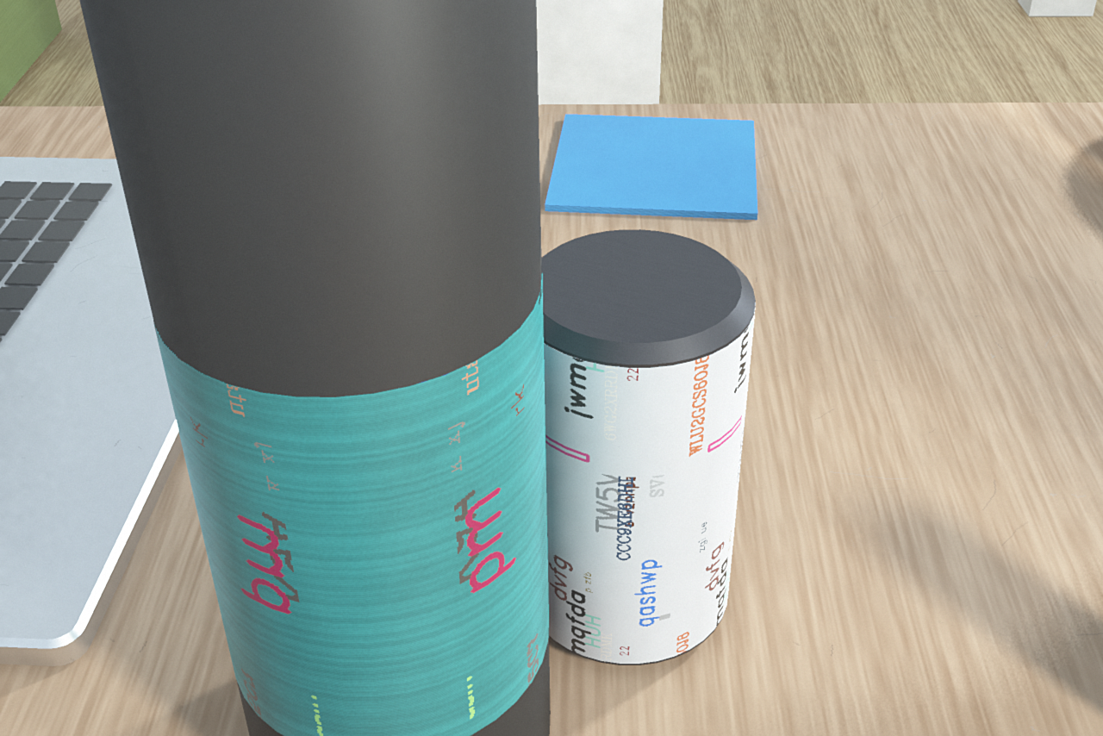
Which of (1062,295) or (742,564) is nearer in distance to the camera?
(742,564)

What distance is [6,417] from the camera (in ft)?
1.614

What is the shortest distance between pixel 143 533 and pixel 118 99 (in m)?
0.249

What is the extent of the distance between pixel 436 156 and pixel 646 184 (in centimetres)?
42.1

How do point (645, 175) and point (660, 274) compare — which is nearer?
point (660, 274)

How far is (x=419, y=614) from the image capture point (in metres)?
0.304

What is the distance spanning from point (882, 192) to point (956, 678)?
1.024 feet

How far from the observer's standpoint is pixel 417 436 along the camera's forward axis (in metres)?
0.274

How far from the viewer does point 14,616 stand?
0.410 m

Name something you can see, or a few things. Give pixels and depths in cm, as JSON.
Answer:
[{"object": "tile", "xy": [655, 167], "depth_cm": 66.7}]

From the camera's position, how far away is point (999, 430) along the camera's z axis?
49.7 centimetres

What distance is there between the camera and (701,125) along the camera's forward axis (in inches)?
27.79

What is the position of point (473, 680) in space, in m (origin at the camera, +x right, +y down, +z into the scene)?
(-0.019, 0.078, 0.325)

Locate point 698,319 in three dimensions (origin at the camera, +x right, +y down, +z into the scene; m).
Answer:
(0.039, -0.013, 0.343)

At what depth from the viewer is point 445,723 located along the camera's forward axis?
0.329 meters

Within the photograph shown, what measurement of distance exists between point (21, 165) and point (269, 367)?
1.520 ft

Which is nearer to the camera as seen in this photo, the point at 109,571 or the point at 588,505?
the point at 588,505

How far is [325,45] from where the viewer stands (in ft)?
0.723
